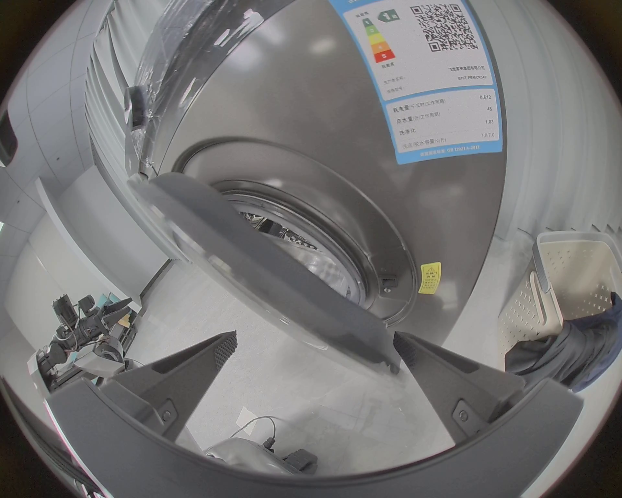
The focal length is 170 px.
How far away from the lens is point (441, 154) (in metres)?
0.07

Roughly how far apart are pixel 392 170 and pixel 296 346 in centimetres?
73.7

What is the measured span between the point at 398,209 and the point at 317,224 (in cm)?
7.5

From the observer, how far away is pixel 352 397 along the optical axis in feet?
1.40

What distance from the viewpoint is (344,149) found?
3.64 inches

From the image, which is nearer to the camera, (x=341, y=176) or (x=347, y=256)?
(x=341, y=176)

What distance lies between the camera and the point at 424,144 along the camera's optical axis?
7.1cm

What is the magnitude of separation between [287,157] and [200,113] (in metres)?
0.09

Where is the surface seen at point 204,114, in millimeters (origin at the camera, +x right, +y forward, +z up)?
(-86, 99, 108)

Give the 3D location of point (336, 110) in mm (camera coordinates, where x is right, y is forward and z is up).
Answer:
(13, 76, 76)

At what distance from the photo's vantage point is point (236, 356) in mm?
728

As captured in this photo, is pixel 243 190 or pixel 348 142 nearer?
pixel 348 142

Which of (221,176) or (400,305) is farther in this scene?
(400,305)

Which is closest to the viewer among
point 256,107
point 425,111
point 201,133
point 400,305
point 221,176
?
point 425,111

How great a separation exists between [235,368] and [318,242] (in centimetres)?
87.0

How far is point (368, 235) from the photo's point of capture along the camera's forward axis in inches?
5.57

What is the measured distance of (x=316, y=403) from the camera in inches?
17.78

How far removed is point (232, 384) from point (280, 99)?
0.97 meters

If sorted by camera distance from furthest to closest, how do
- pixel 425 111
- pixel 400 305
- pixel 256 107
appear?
pixel 400 305 > pixel 256 107 > pixel 425 111

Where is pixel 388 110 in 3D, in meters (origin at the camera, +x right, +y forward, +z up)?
(0.039, 0.066, 0.071)

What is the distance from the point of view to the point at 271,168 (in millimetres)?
126

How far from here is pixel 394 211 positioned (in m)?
0.11

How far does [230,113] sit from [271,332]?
0.85m
